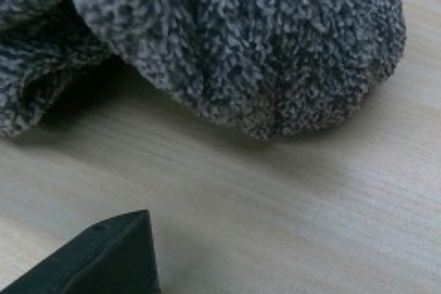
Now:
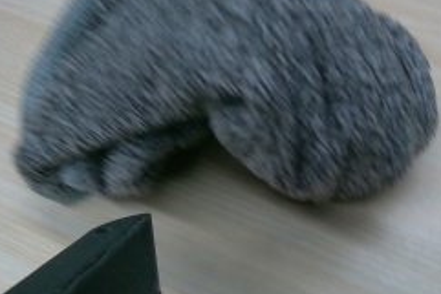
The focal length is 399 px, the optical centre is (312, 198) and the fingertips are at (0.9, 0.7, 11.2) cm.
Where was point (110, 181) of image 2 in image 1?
out of view
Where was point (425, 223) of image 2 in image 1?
[392, 165]
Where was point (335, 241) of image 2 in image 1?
[282, 188]
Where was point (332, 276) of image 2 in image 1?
[275, 229]
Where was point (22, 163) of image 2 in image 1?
out of view
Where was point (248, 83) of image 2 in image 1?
out of view
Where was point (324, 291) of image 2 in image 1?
[266, 246]
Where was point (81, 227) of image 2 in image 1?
out of view
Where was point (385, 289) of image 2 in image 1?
[341, 243]
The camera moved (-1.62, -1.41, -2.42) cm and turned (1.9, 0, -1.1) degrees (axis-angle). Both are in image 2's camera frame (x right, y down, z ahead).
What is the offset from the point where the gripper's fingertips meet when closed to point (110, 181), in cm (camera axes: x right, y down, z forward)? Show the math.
In image 1: out of view, so can't triangulate
Depth: about 11.9 cm
Right of the camera = (x - centre x) * depth / focal length = (110 - 312) * 11.9 / 399 = -6.0 cm
Down from the camera = (y - centre y) * depth / focal length = (181 - 198) * 11.9 / 399 = -0.5 cm
From the fingertips = (right, down, depth) - fingertips = (-6.0, -0.5, 11.9) - (0.9, 0.7, 11.2) = (-6.9, -1.2, 0.7) cm
Is that point where the fingertips would close? no
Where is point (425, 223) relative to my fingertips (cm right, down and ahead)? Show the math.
In image 1: (392, 165)
Lens distortion: small
Without the rotation = (392, 165) rotated by (-1.9, 0, 1.1) degrees = (392, 180)
Shift in y = 180 - 223 = -43 px
Pixels from centre = 180 - 198 = -18 px
Depth = (focal length * move down - pixels from centre * move ahead) / shift = (399 * (-1.41) - (-18) * (-2.42)) / (-43) = (-562.59 - 43.56) / (-43) = -606.15 / (-43) = 14.1 cm
Right of the camera = (x - centre x) * depth / focal length = (425 - 312) * 14.1 / 399 = 4.0 cm
Down from the camera = (y - centre y) * depth / focal length = (223 - 198) * 14.1 / 399 = 0.9 cm
From the fingertips = (right, down, depth) - fingertips = (4.0, 0.9, 14.1) - (0.9, 0.7, 11.2) = (3.1, 0.2, 2.9) cm
Is that point where the fingertips would close? no
